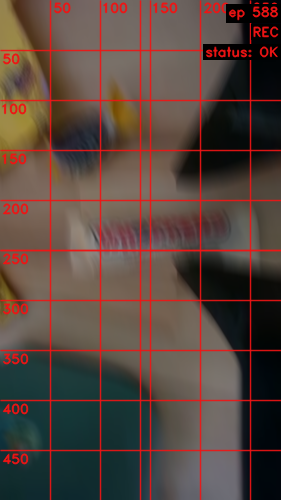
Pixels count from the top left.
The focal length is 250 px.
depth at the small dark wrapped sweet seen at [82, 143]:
10.9 cm
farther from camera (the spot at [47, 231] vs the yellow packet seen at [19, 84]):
The spot at [47, 231]
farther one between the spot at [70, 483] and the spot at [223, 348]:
The spot at [223, 348]
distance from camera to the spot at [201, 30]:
9.5 cm
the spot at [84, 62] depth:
11.2 cm
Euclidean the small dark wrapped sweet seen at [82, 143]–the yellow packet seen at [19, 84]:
3.8 cm
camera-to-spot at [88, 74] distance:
11.3 cm
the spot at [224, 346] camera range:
12.7 cm
